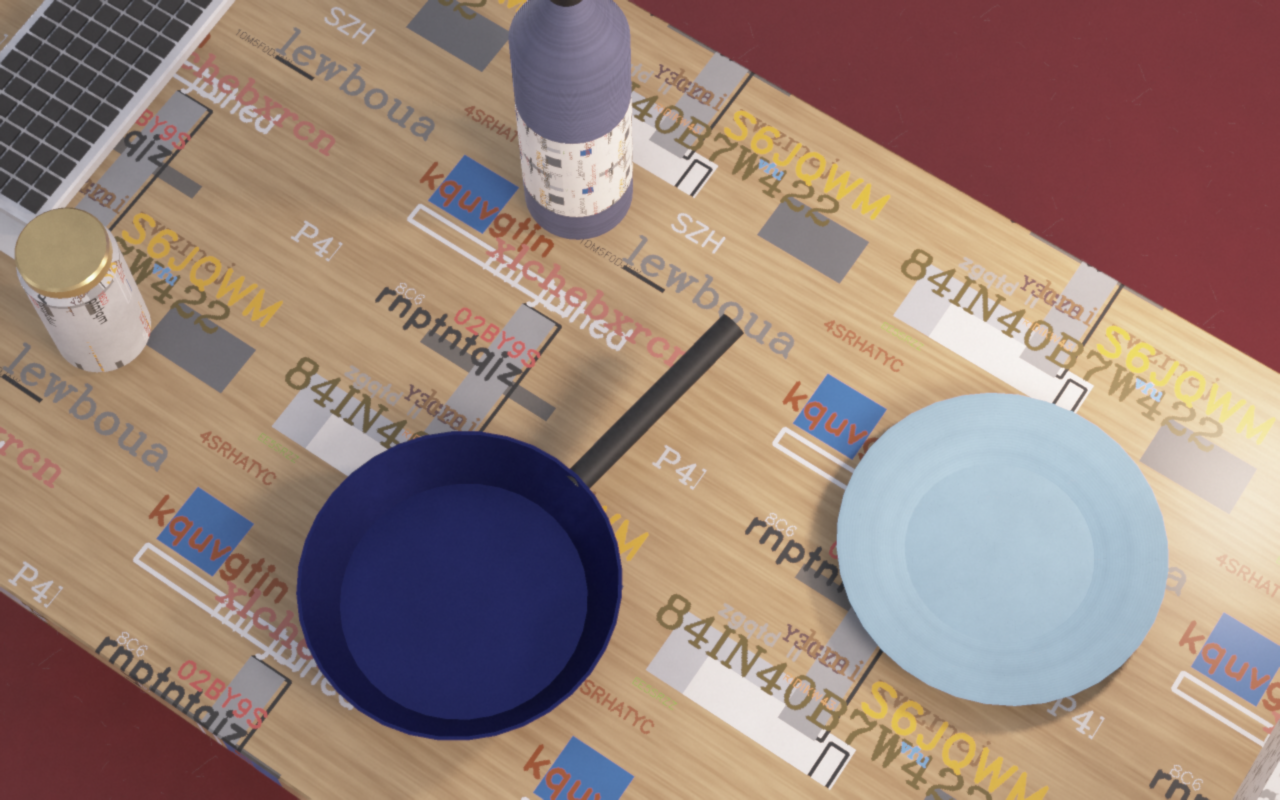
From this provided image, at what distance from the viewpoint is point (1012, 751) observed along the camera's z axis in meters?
1.686

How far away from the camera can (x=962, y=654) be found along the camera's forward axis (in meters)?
1.706

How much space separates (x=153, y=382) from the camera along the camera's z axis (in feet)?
5.925

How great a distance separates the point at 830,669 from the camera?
171.1 centimetres

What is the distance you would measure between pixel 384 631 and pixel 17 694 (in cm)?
84.5

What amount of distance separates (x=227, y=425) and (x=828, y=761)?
0.530 m

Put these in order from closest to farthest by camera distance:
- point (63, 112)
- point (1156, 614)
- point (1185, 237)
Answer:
1. point (1156, 614)
2. point (63, 112)
3. point (1185, 237)

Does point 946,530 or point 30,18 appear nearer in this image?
point 946,530

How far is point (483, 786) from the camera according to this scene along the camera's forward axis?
1.678 m

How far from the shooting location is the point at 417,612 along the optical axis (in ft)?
5.663

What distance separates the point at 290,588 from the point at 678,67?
54.3 cm

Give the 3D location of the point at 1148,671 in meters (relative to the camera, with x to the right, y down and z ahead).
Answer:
(0.377, 0.201, 1.710)

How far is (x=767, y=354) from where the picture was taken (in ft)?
5.948

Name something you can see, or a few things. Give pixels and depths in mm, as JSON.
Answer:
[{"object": "pan", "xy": [474, 572], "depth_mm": 1738}]

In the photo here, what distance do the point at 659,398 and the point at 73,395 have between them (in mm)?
463

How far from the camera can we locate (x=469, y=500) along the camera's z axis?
176.1 centimetres

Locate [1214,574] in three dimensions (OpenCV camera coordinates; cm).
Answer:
(43.4, 13.2, 173.9)

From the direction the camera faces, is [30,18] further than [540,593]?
Yes
